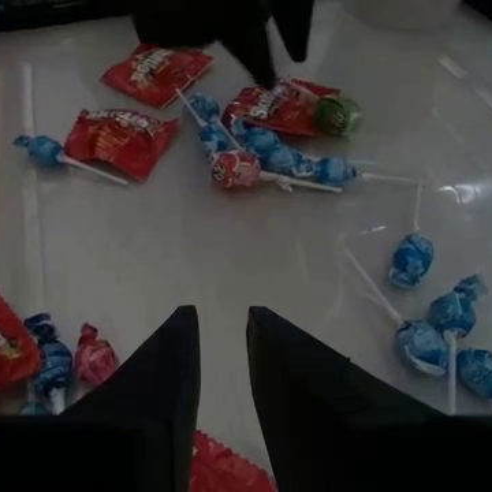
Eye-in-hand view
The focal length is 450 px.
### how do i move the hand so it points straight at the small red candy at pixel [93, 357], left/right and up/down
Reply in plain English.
To line the gripper up with the small red candy at pixel [93, 357], it should move 2.1 inches left and 2.7 inches down.

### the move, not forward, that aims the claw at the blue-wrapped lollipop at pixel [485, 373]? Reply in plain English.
The end effector points straight at the blue-wrapped lollipop at pixel [485, 373] after shifting 5.0 inches right and 2.7 inches down.

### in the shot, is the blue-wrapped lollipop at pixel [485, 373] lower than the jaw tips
Yes.

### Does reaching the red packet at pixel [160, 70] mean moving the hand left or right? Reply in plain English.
Compared with the jaws, the red packet at pixel [160, 70] is off to the left.

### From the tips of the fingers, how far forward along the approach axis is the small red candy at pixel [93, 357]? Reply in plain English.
In the gripper's forward direction, the gap from the tips to the small red candy at pixel [93, 357] measures 3.3 inches.

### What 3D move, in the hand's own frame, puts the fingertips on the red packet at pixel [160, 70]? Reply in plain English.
In the gripper's frame, the offset from the fingertips to the red packet at pixel [160, 70] is 1.2 inches left, 2.6 inches up and 12.4 inches forward.

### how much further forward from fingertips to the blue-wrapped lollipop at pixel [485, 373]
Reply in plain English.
Along the tool axis, the blue-wrapped lollipop at pixel [485, 373] sits beyond the tool tip by 2.9 inches.

